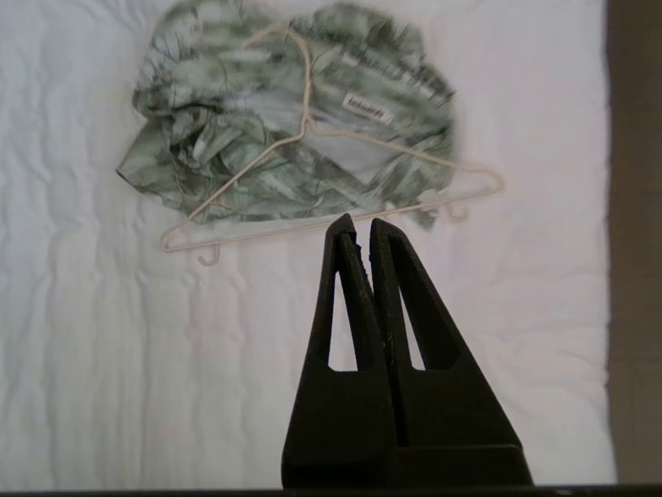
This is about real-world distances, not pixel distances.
Q: The spot at pixel (335, 191) to the spot at pixel (511, 194), how far?
A: 203 millimetres.
Q: More than 300 millimetres between the camera and the spot at pixel (63, 286)? (Y/N)
A: Y.
Q: the depth at the spot at pixel (258, 384)?
A: 538 millimetres.
Q: Camera distance of the spot at pixel (478, 279)?
A: 510 millimetres.
Q: Based on this photo, what's the distance between the spot at pixel (258, 384) and the spot at pixel (137, 100)?
A: 358 millimetres.
Q: Work out how far the spot at pixel (478, 279) is from the spot at pixel (63, 286).
A: 510 millimetres.
